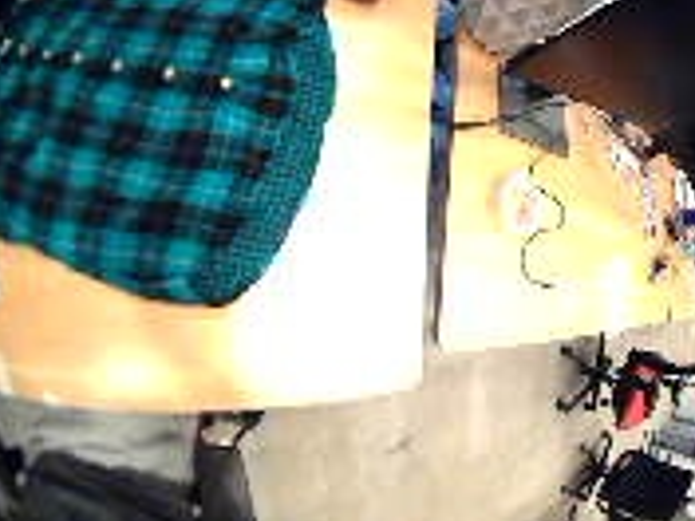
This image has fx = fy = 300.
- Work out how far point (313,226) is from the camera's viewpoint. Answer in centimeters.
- 39.2 centimeters
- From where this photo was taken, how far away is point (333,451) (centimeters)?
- 124.2 centimeters
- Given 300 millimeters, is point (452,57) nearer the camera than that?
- no
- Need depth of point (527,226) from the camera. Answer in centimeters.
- 51.3 centimeters
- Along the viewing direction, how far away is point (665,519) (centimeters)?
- 77.7 centimeters
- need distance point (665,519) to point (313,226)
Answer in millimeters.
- 2647 millimeters
